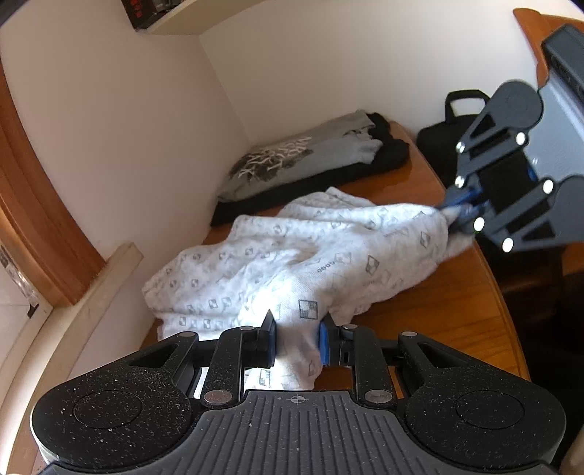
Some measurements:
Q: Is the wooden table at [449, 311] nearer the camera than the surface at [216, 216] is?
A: yes
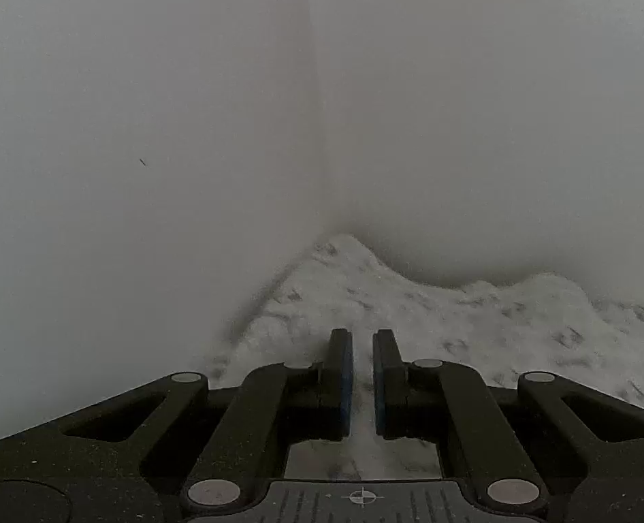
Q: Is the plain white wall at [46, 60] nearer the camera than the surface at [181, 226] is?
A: yes
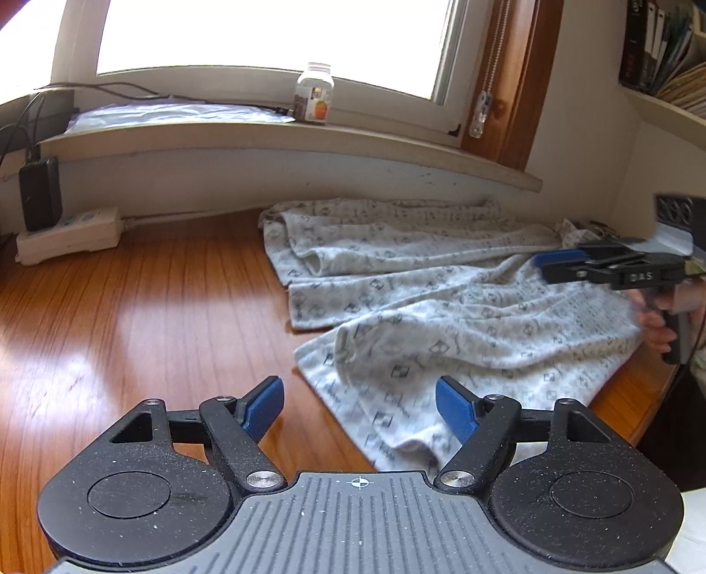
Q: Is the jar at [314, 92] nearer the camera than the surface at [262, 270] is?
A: no
